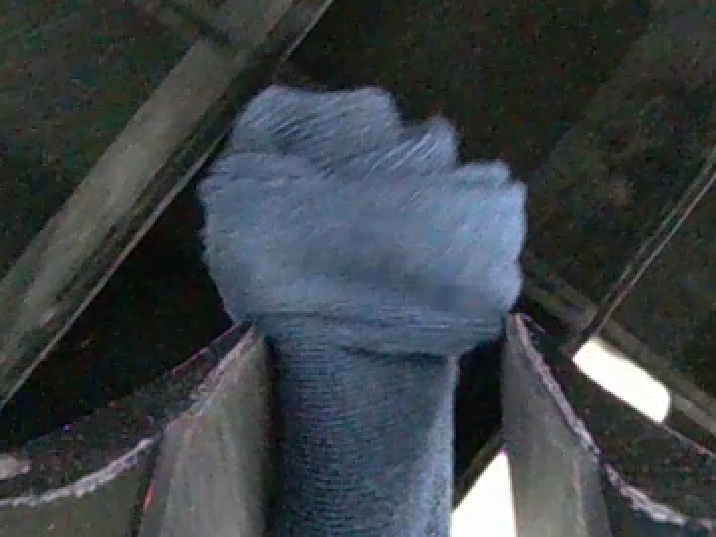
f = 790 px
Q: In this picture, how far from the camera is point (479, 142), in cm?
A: 19.4 centimeters
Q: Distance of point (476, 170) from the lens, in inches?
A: 5.3 inches
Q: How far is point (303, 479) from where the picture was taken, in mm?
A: 136 millimeters
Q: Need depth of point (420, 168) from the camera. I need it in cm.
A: 13.1 centimeters
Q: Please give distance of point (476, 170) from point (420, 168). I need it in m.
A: 0.010 meters
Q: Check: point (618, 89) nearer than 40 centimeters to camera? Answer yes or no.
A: yes
